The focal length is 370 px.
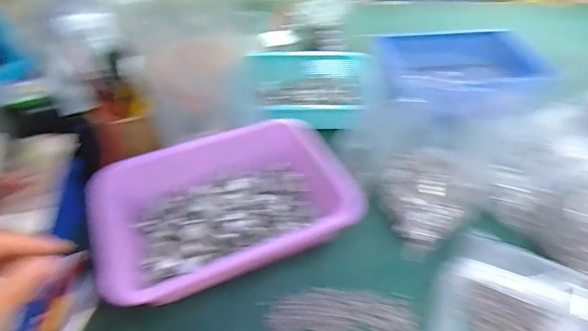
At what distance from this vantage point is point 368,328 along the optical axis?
17.00 inches

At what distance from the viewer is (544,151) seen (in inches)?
20.39

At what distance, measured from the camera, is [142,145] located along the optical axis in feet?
1.977

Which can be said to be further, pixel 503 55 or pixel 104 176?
pixel 503 55

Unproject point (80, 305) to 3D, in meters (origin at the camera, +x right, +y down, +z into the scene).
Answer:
(-0.262, 0.172, 0.451)

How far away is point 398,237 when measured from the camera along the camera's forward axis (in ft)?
1.708

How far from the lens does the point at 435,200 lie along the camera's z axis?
0.516m

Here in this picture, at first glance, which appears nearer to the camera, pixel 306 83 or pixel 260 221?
pixel 260 221

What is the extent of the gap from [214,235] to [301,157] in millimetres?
175

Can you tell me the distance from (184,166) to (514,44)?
706 millimetres

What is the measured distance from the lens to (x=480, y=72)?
77.2cm

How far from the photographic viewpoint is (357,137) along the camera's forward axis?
0.550m

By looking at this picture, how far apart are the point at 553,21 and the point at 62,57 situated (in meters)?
1.210

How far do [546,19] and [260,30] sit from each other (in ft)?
2.692

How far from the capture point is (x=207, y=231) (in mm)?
501

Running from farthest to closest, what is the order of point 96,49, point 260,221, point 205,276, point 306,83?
point 306,83 > point 96,49 > point 260,221 > point 205,276

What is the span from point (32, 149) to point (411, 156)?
1.782ft

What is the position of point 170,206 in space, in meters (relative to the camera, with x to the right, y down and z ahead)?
(-0.185, 0.062, 0.549)

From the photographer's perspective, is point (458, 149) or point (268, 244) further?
point (458, 149)

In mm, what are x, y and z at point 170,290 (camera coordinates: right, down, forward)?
(-133, 135, 396)

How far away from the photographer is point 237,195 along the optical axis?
0.546m

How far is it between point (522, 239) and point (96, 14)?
0.726m

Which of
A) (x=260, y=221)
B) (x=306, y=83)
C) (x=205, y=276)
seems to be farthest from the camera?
(x=306, y=83)
